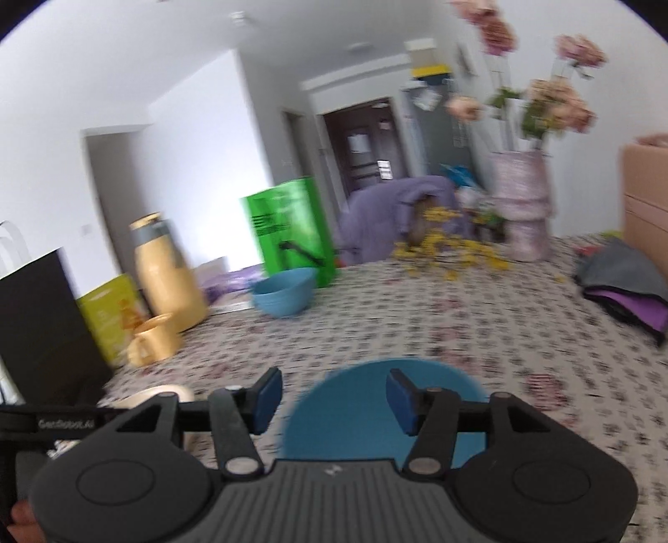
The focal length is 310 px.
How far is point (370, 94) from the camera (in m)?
4.177
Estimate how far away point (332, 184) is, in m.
4.889
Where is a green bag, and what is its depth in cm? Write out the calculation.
Location: (288, 223)
Edges: (259, 248), (327, 227)
Size in the image = sqrt((327 - 259)^2 + (248 - 227)^2) = 71 px
Actual size ≈ 18.4 cm
Depth = focal length * actual size / size in the image = 310 * 18.4 / 71 = 80.3 cm
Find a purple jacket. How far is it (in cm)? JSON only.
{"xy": [376, 219], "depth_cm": 133.9}
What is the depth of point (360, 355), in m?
0.456
